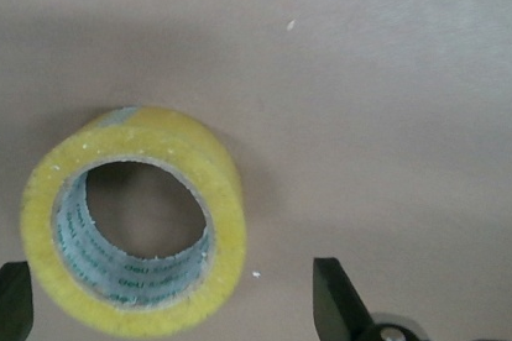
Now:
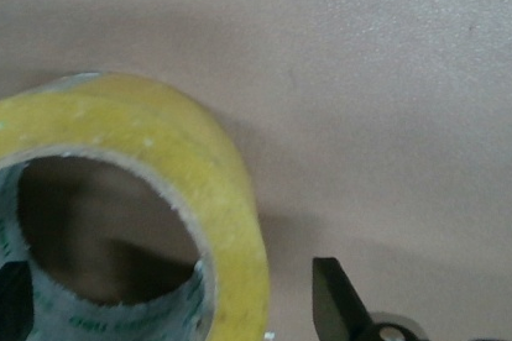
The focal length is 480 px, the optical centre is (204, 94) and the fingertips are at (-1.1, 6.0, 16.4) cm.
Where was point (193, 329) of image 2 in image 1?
[203, 262]
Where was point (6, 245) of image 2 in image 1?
[82, 219]
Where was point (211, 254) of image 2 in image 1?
[211, 215]
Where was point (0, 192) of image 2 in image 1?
[78, 185]
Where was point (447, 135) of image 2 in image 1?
[363, 136]
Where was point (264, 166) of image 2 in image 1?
[244, 161]
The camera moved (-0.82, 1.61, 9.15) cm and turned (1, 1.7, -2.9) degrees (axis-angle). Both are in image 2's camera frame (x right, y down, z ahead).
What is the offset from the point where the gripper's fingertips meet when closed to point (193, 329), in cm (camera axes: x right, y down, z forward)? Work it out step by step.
Match in image 1: (203, 262)
Lens distortion: small
With the camera's turn undone = (203, 262) rotated by (-1, -1.7, 2.9) degrees = (180, 271)
Disparity in y = 271 - 329 = -58 px
Pixels from centre = 271 - 94 = 177 px
Depth = (focal length · move down - pixels from centre · move ahead) / disparity = (480 · 1.61 - 177 · 9.15) / (-58) = (772.8 - 1619.55) / (-58) = -846.75 / (-58) = 14.6 cm
Right of the camera = (x - centre x) · depth / focal length = (193 - 204) · 14.6 / 480 = -0.3 cm
Down from the camera = (y - centre y) · depth / focal length = (329 - 94) · 14.6 / 480 = 7.1 cm
Offset = (right, down, depth) - fingertips = (-0.3, 7.1, 14.6) - (-1.1, 6.0, 16.4) = (0.8, 1.1, -1.8) cm
Between the fingers? maybe
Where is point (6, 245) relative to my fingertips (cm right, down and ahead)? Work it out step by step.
Match in image 1: (82, 219)
Lens distortion: small
With the camera's turn undone = (82, 219) rotated by (-1, -1.7, 2.9) degrees = (60, 222)
Disparity in x = 60 - 6 = 54 px
Pixels from centre = 60 - 204 = -144 px
Depth = (focal length · move right - pixels from centre · move ahead) / disparity = (480 · (-0.82) - (-144) · 9.15) / 54 = (-393.6 - (-1317.6)) / 54 = 924 / 54 = 17.1 cm
Right of the camera = (x - centre x) · depth / focal length = (6 - 204) · 17.1 / 480 = -7.1 cm
Down from the camera = (y - centre y) · depth / focal length = (245 - 94) · 17.1 / 480 = 5.4 cm
Offset = (right, down, depth) - fingertips = (-7.1, 5.4, 17.1) - (-1.1, 6.0, 16.4) = (-6.0, -0.6, 0.7) cm
Between the fingers? no
